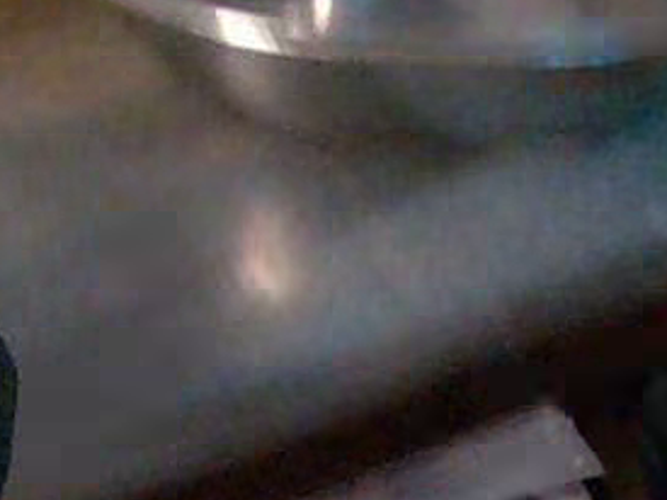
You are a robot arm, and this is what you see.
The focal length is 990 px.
the point at (x=204, y=185) vs the point at (x=241, y=406) nearer camera = the point at (x=241, y=406)
the point at (x=304, y=95) depth from viewpoint = 16.6 cm
the point at (x=6, y=175) depth = 15.8 cm
range to the point at (x=81, y=302) = 13.8 cm
measured depth of the point at (x=316, y=268) = 14.7 cm
point-to-point distance the point at (x=304, y=95)–the point at (x=316, y=268) = 3.5 cm
depth reading for the point at (x=112, y=486) = 12.9 cm
